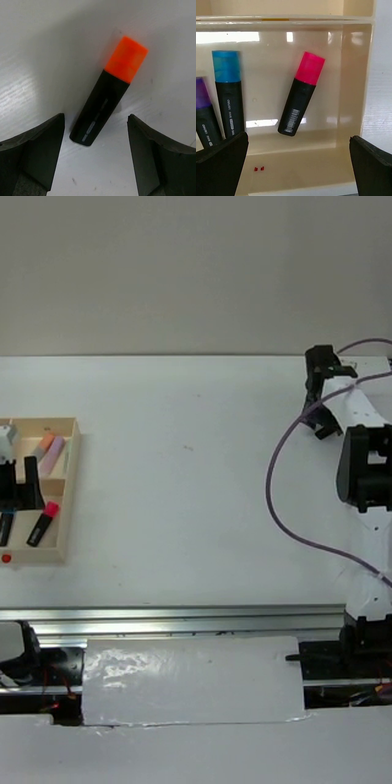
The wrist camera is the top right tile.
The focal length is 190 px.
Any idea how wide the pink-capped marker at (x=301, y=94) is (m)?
0.026 meters
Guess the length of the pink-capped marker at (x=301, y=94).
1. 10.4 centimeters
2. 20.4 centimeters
1
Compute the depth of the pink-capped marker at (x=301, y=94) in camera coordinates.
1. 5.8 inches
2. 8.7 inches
2
